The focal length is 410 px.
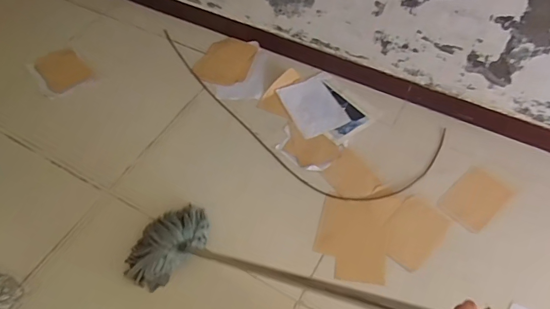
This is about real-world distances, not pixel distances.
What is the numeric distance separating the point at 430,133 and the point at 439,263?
0.55m

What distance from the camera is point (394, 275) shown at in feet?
4.38

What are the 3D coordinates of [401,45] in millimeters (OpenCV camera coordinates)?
(498, -429, 1607)

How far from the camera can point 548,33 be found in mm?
1293

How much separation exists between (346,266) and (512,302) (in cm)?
50.5

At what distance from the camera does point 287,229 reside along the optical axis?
4.701ft

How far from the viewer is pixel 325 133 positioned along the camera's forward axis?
168.3 cm

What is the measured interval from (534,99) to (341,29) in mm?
765

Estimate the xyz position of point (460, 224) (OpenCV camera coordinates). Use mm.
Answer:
(648, 246, 1434)

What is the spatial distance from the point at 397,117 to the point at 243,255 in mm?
869

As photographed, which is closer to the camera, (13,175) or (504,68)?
(504,68)

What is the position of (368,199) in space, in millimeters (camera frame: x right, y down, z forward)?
(344, 166, 1507)

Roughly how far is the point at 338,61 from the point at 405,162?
55.2cm

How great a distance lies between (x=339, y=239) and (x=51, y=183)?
1.13 metres

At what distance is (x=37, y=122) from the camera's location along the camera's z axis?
1796mm

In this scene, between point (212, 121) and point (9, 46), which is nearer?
point (212, 121)

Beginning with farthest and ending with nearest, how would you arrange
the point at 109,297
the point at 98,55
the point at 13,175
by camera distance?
the point at 98,55 → the point at 13,175 → the point at 109,297

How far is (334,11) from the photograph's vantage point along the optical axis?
5.377 feet

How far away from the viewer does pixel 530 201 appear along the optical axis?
1.49 m

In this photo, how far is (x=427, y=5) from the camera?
4.672 ft

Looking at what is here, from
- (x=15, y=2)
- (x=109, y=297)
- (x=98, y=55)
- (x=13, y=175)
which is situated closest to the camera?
(x=109, y=297)

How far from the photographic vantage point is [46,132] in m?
1.75

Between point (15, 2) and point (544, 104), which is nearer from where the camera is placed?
point (544, 104)
